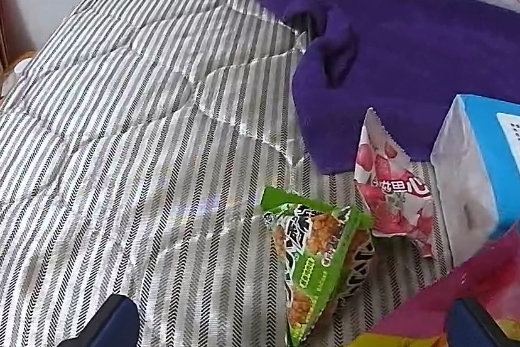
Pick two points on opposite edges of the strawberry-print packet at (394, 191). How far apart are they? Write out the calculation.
Actual size: about 7.0 cm
Edge pixels: (365, 117), (415, 245)
Apparent size = sqrt((415 - 365)^2 + (245 - 117)^2) = 137 px
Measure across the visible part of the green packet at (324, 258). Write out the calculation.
Actual size: about 3.8 cm
Edge pixels: (286, 266), (374, 248)
Apparent size = sqrt((374 - 286)^2 + (266 - 248)^2) = 90 px
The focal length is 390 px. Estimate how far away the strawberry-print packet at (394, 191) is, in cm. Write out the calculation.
Depth = focal length * actual size / apparent size = 390 * 7.0 / 137 = 19.9 cm
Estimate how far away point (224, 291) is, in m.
0.187
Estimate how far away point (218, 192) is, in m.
0.224
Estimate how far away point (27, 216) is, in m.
0.199
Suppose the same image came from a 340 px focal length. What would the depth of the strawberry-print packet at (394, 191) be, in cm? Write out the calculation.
Depth = focal length * actual size / apparent size = 340 * 7.0 / 137 = 17.4 cm
